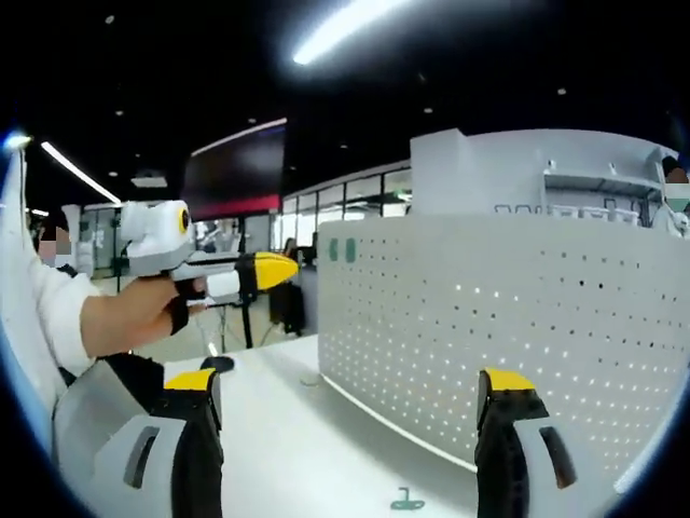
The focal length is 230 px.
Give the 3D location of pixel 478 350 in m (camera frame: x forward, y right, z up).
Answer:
(0.235, 0.158, -0.102)

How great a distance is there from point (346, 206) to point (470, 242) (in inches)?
184.72

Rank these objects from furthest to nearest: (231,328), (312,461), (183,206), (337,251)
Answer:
(231,328) > (337,251) > (312,461) > (183,206)

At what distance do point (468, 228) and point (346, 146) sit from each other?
11.696 feet

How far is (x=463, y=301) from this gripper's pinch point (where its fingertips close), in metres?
0.18

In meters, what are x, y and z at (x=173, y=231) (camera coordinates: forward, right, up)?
(0.163, -0.162, 0.033)

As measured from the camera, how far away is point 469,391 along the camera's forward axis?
0.24m

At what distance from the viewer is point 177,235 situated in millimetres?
169

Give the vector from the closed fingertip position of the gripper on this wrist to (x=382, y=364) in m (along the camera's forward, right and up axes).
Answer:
(0.235, 0.045, -0.110)

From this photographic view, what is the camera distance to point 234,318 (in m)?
2.96

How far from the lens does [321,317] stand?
501 millimetres

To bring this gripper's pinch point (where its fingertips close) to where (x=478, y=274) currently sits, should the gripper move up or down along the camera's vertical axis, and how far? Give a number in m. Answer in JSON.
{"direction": "up", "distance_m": 0.047}

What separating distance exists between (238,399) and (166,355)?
93.32 inches

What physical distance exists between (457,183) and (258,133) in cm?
238.3

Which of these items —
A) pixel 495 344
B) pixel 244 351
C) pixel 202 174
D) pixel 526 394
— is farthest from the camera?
pixel 202 174

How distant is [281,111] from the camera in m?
2.32

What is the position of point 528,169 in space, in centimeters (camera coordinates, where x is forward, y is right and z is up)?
(180.0, 202.1, 109.2)

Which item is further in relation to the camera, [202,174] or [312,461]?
[202,174]

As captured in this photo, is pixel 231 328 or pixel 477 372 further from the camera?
pixel 231 328

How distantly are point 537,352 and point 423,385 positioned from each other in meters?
0.18

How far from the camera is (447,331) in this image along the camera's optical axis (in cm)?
26.9

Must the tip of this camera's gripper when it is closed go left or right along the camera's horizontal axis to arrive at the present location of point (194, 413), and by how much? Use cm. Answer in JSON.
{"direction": "left", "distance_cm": 6.9}

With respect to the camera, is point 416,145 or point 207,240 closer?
point 416,145

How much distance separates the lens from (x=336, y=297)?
0.45 m

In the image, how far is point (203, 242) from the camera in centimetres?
405.9

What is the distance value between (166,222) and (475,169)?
9.813 ft

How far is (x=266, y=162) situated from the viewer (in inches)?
26.78
